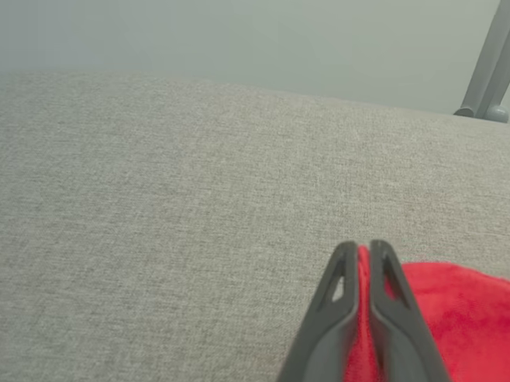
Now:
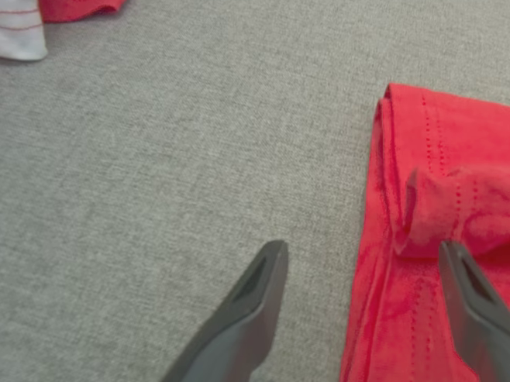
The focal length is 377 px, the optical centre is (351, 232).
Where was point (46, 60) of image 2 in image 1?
out of view
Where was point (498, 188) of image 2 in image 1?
moved
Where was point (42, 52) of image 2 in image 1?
out of view
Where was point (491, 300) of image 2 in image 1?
on the gripper
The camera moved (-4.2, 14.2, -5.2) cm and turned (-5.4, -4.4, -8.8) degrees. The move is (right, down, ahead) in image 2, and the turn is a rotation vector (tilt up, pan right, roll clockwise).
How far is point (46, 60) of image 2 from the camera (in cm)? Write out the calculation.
Same point in image 1: out of view, so can't triangulate
Estimated depth ≈ 15.0 cm
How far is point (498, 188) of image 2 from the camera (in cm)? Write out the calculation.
Same point in image 1: it moved, so can't triangulate
Estimated depth ≈ 9.9 cm
